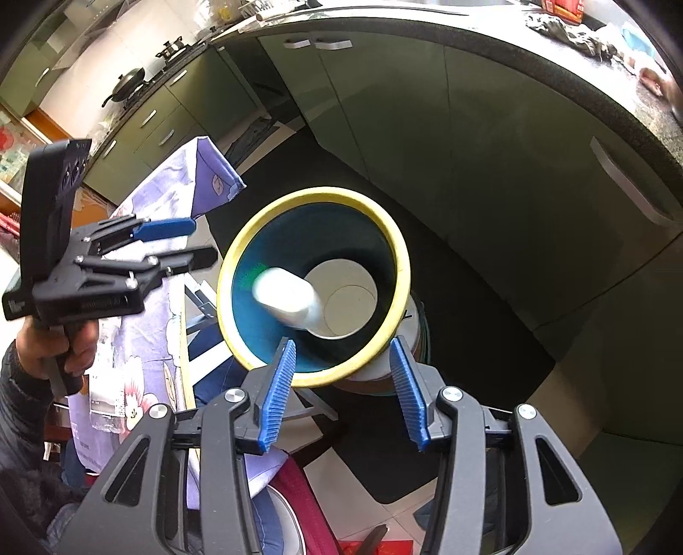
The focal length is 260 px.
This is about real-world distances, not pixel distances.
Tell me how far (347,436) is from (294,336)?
0.623m

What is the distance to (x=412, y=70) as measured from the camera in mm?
341

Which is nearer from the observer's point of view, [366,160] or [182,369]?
[182,369]

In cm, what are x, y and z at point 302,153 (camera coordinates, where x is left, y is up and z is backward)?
(20.1, 69.5, -130.0)

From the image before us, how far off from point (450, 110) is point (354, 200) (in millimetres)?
279

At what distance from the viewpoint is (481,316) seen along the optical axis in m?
0.770

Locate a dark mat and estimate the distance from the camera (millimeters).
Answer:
(448, 342), 787 millimeters

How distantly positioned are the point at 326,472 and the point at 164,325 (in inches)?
32.25

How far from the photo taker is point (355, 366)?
0.233m

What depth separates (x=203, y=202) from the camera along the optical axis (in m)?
0.535

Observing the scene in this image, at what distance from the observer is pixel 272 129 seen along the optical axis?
60.29 inches

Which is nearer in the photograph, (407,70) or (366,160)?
(407,70)

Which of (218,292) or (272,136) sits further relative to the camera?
(272,136)

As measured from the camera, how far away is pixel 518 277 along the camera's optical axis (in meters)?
0.556

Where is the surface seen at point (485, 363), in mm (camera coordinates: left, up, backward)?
(-466, -262, -722)

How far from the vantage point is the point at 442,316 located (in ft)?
2.686

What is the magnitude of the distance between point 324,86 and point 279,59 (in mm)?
257

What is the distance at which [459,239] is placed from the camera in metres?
0.729
